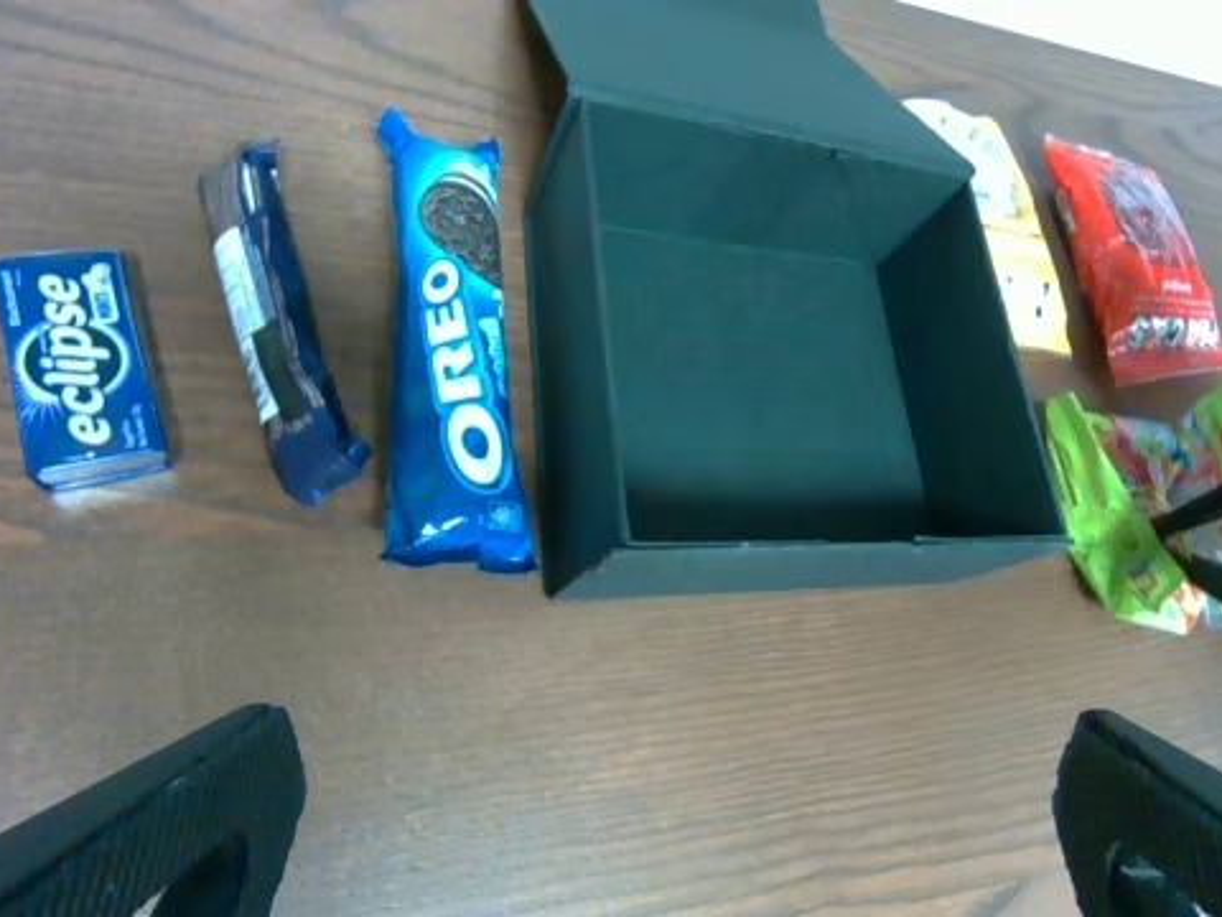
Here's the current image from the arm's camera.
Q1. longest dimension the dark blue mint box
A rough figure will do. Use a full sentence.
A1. Based on the photo, the length of the dark blue mint box is estimated at 8 cm.

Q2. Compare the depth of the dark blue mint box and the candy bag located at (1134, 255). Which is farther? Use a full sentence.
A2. For the dark blue mint box versus the candy bag located at (1134, 255), the deeper object is the candy bag.

